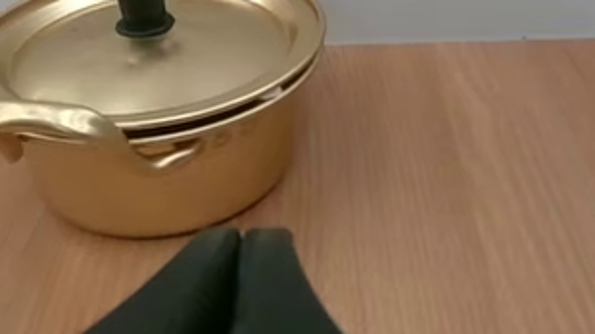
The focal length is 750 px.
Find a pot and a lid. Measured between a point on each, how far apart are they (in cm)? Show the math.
Pot: at (141, 87), depth ~ 31.3 cm
Lid: at (173, 43), depth ~ 34.6 cm
Offset in the image plane ~ 2.1 cm
Depth offset = 34.6 - 31.3 = 3.3 cm
Distance = sqrt(offset in the image plane**2 + depth offset**2) = sqrt(2.1**2 + 3.3**2) = 3.9 cm
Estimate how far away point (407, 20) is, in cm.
49.9
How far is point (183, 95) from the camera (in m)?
0.307
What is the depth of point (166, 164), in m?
0.302
